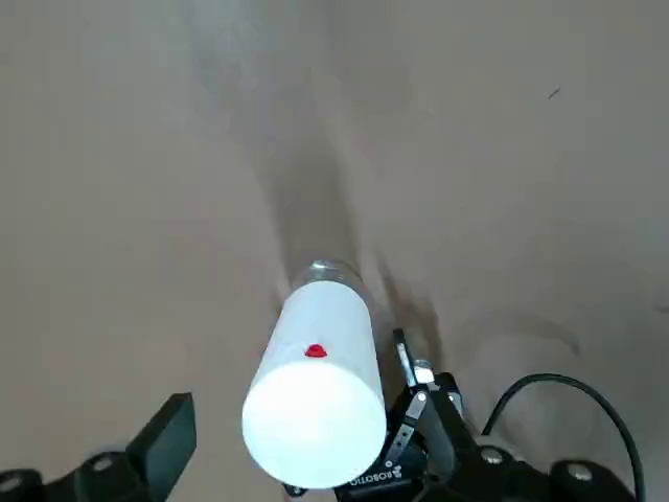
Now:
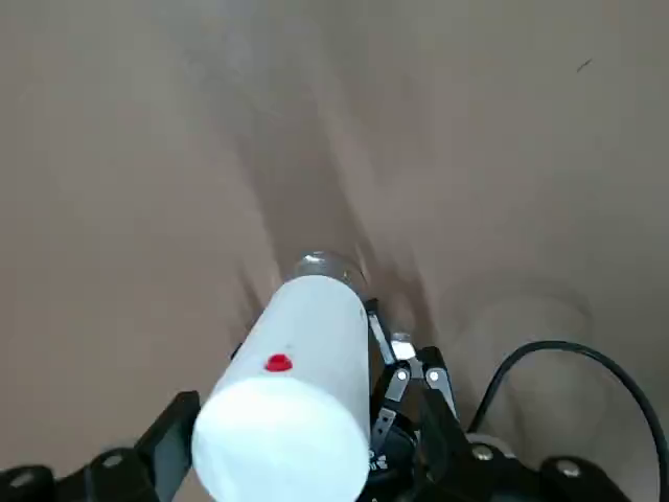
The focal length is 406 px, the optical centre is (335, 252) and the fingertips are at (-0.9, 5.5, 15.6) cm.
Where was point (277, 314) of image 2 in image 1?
[297, 314]
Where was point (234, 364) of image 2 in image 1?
[271, 354]
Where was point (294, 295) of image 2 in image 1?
[308, 297]
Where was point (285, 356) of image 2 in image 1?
[320, 345]
